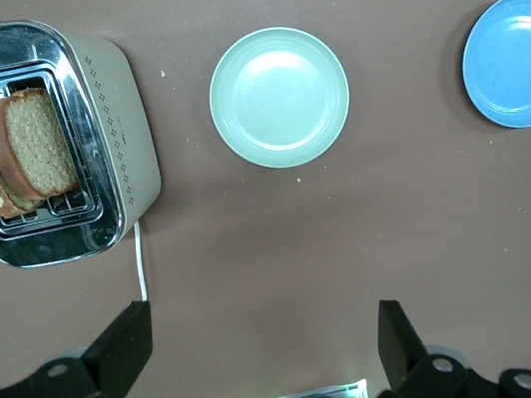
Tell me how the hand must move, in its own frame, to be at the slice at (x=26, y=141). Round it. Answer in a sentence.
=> For the jaws to reach the slice at (x=26, y=141), they need to travel 24 cm to the left, 7 cm up and 20 cm forward.
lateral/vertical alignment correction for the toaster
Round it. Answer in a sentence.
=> Lining up the fingers on the toaster means moving them 20 cm to the left and 13 cm up.
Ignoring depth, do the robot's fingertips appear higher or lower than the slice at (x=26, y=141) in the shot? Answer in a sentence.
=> The robot's fingertips are lower in the shot.
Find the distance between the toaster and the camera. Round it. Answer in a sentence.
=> The distance between the camera and the toaster comes out to 39 cm.
